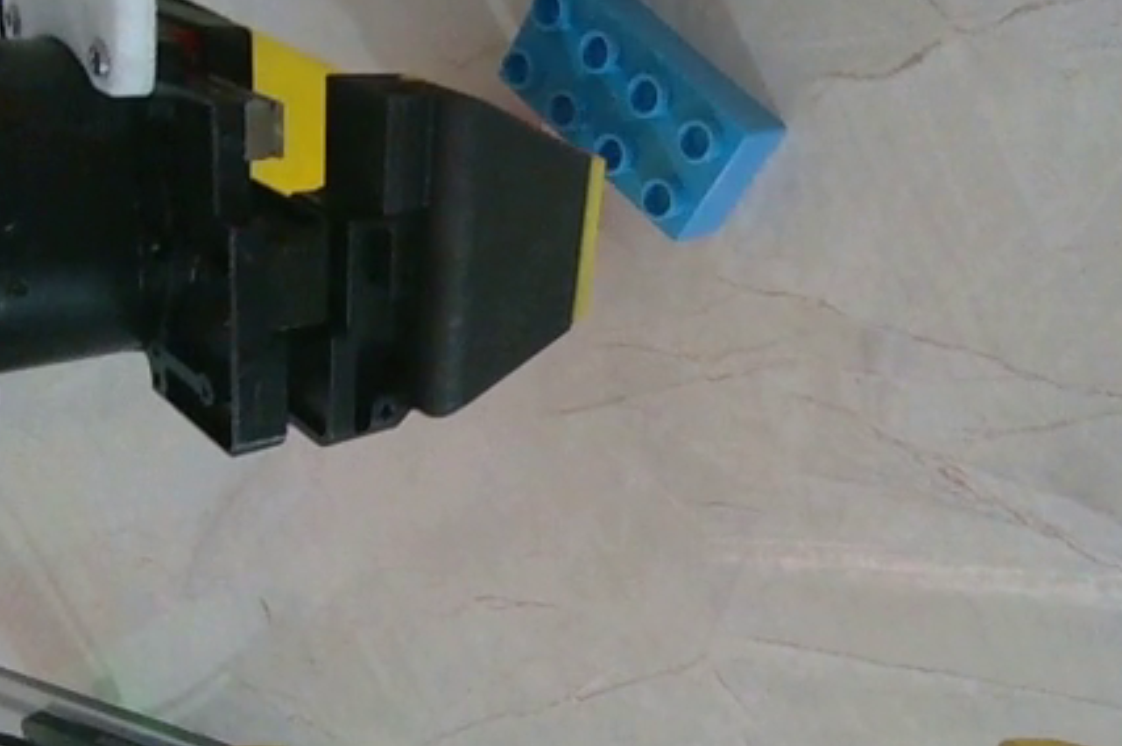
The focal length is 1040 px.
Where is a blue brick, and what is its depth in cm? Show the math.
Position in the image: (597, 64)
Endpoints: (531, 11), (742, 193)
Size in the image = sqrt((742 - 531)^2 + (193 - 11)^2) = 279 px
Actual size ≈ 6.4 cm
Distance = focal length * actual size / size in the image = 1040 * 6.4 / 279 = 23.9 cm
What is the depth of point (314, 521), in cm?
37.4
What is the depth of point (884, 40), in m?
0.22
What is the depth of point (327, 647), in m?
0.39
